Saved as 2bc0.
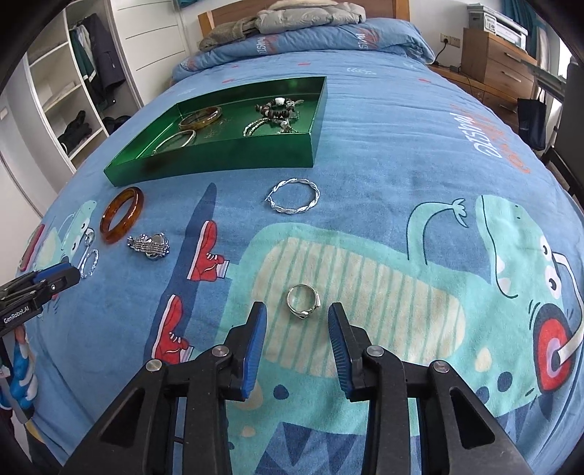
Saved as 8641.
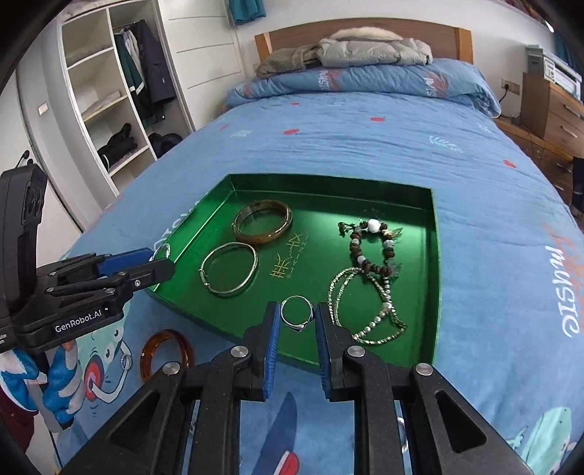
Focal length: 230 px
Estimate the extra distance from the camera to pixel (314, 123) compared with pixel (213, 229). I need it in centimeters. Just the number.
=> 26.6
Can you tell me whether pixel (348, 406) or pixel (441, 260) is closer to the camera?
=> pixel (348, 406)
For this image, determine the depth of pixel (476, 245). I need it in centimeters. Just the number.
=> 20.4
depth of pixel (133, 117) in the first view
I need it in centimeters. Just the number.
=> 60.7
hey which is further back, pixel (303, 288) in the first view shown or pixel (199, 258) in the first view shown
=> pixel (199, 258) in the first view shown
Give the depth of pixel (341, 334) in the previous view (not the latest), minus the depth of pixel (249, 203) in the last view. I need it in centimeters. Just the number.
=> -23.9
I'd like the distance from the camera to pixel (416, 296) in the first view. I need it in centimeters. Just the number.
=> 11.7
